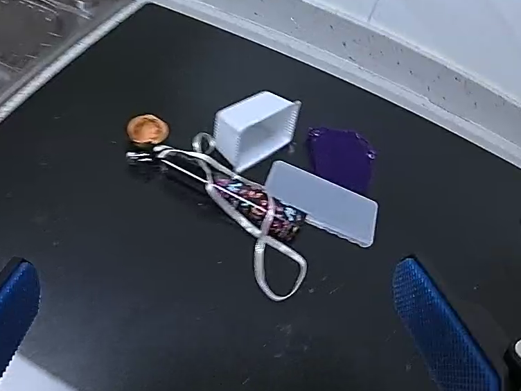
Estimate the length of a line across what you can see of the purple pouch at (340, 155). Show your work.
True span ≈ 7.6 cm
Edge pixels: (305, 140), (373, 169)
Apparent span = √((373 - 305)² + (169 - 140)²) = 74 px
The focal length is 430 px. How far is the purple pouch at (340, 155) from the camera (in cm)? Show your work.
Depth = focal length × true span / apparent span = 430 × 7.6 / 74 = 44.2 cm
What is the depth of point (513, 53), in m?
0.454
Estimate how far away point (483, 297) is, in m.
0.330
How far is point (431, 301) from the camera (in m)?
0.085
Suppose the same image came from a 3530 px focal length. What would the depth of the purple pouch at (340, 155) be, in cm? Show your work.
Depth = focal length × true span / apparent span = 3530 × 7.6 / 74 = 362.5 cm
